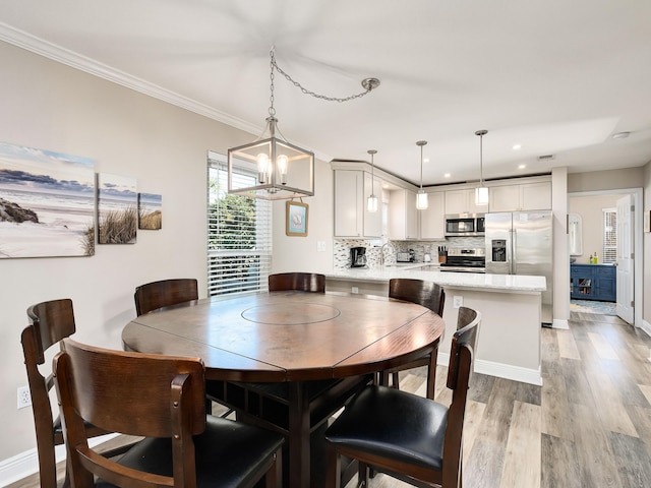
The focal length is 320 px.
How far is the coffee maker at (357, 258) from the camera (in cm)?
487.1
